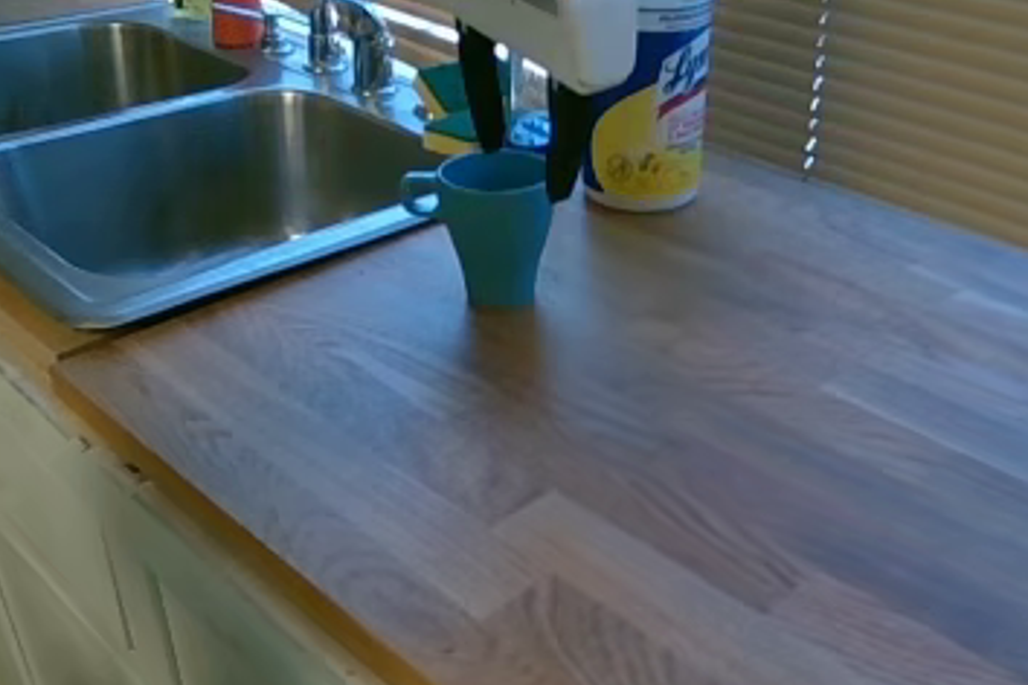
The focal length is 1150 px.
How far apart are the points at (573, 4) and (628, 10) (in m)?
0.034
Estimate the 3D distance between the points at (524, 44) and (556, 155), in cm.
7.1
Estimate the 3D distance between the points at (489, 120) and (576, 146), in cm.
9.7
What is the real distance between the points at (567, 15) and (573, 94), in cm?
5.7
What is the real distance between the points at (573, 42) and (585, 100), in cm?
5.8
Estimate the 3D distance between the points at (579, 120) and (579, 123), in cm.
0.2
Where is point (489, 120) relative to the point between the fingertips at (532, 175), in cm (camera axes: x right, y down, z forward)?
-3.0, -3.9, 0.6
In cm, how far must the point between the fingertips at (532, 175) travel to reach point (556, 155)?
6.4
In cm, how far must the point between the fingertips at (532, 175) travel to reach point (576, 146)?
7.0
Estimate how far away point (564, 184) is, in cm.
74.2
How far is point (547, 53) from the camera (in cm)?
67.7
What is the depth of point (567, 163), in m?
0.731
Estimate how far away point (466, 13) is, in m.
0.744
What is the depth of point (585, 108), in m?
0.707
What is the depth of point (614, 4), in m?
0.633
